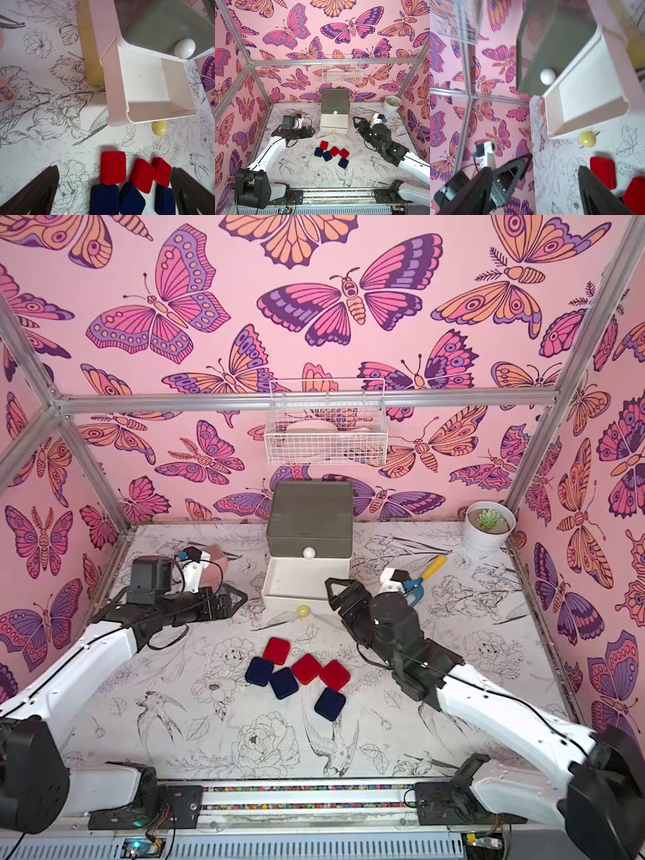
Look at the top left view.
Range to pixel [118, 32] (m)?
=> 0.172 m
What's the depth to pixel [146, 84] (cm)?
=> 26.6 cm
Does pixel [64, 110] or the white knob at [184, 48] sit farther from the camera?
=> Pixel [64, 110]
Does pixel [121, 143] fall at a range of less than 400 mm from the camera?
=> Yes
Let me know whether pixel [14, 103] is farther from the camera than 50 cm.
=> No
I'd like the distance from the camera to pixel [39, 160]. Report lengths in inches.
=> 8.5 in
